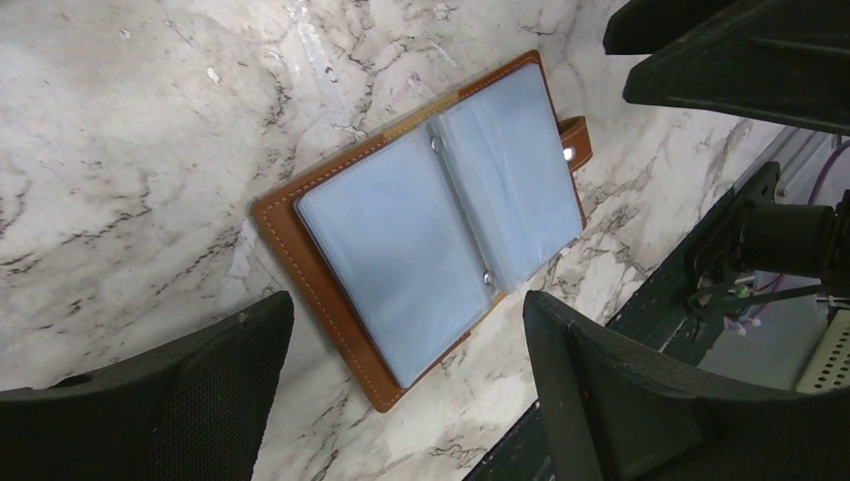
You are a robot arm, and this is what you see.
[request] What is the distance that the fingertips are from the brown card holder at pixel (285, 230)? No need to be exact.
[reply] Approx. 2 in.
